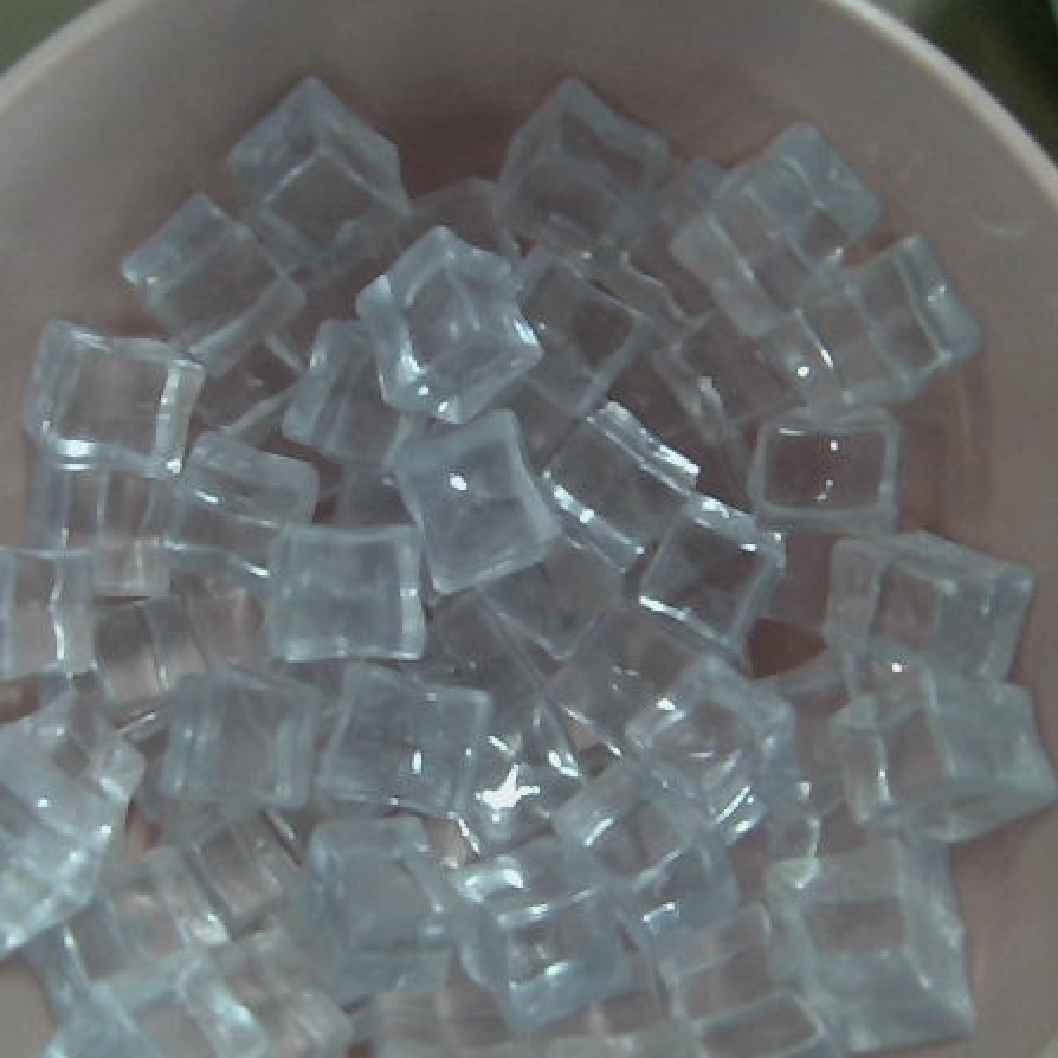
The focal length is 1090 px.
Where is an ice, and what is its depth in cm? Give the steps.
Location: (450, 334)
Opposite edges: (382, 384), (512, 271)
Span in the image = √((512 - 382)² + (384 - 271)²) = 172 px
Physical span ≈ 3.0 cm
Distance from the camera = focal length · physical span / span in the image = 1090 · 3.0 / 172 = 19.0 cm
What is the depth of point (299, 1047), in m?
0.168
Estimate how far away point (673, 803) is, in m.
0.188
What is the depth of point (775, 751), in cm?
18.9
